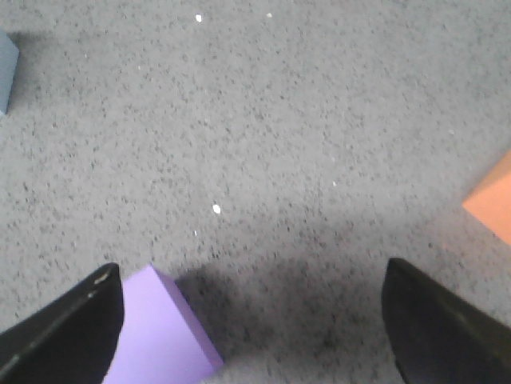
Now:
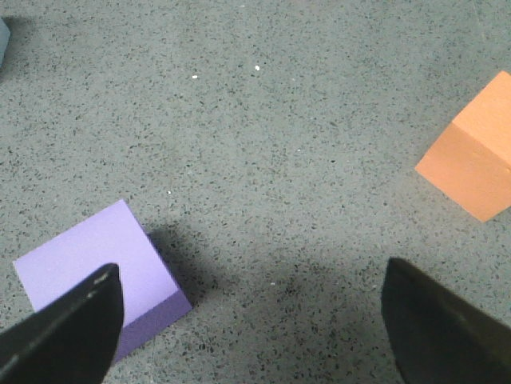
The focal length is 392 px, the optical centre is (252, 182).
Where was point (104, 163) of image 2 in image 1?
[125, 201]
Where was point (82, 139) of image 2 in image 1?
[101, 173]
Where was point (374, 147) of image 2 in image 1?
[418, 180]
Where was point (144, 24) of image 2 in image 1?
[162, 38]
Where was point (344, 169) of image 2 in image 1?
[384, 205]
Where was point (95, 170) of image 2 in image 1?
[116, 208]
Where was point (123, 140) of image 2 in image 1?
[145, 174]
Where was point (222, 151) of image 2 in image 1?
[251, 185]
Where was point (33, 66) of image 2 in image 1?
[45, 89]
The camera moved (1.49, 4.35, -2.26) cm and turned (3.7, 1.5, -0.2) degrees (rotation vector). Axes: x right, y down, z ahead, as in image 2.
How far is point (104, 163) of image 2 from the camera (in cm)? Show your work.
Same point in image 1: (125, 201)
Lens distortion: small
With the camera's turn undone = (125, 201) rotated by (-3.7, -1.5, 0.2) degrees = (113, 226)
Parallax in y = 226 − 163 = 63 px
Pixels from centre = 226 − 182 = 44 px
Depth = (focal length × move down − pixels from centre × move ahead) / parallax = (392 × 4.35 − 44 × (-2.26)) / 63 = (1705.2 − (-99.44)) / 63 = 1804.64 / 63 = 28.6 cm
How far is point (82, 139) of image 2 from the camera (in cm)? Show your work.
Same point in image 1: (101, 173)
Lens distortion: small
With the camera's turn undone = (101, 173) rotated by (-3.7, -1.5, 0.2) degrees = (89, 198)
Parallax in y = 198 − 139 = 59 px
Pixels from centre = 198 − 182 = 16 px
Depth = (focal length × move down − pixels from centre × move ahead) / parallax = (392 × 4.35 − 16 × (-2.26)) / 59 = (1705.2 − (-36.16)) / 59 = 1741.36 / 59 = 29.5 cm
